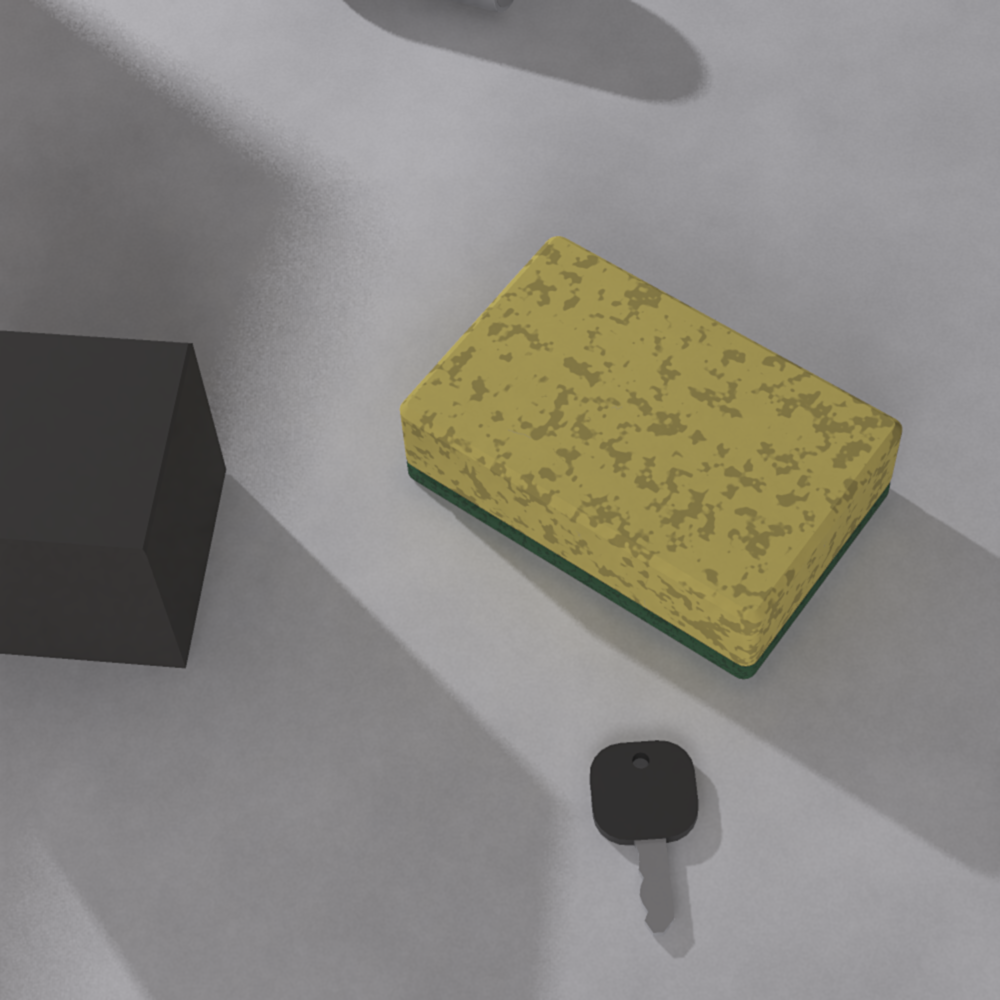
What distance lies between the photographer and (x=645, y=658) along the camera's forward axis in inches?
20.17

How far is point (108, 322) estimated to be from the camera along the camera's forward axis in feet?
1.871

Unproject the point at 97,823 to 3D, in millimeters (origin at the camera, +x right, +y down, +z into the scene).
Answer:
(-93, 75, 495)

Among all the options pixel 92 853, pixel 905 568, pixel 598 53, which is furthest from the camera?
pixel 598 53

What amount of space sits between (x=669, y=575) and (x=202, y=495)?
0.115 meters

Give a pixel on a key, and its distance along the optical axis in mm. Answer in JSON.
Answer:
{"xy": [646, 813], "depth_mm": 488}

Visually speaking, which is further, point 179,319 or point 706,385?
point 179,319

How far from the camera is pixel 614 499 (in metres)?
0.500

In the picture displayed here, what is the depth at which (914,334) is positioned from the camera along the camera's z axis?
0.559 m

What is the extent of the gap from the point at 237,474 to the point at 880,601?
6.42 inches

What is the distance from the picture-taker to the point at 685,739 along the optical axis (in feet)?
1.644

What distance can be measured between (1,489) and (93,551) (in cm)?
2.7

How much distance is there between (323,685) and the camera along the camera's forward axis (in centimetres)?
51.2

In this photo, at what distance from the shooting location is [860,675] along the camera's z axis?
1.667ft

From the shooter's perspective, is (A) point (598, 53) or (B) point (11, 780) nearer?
(B) point (11, 780)

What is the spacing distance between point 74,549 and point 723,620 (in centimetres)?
14.6

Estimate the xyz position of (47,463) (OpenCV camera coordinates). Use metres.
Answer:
(-0.101, -0.008, 0.480)

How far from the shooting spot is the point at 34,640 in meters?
0.510
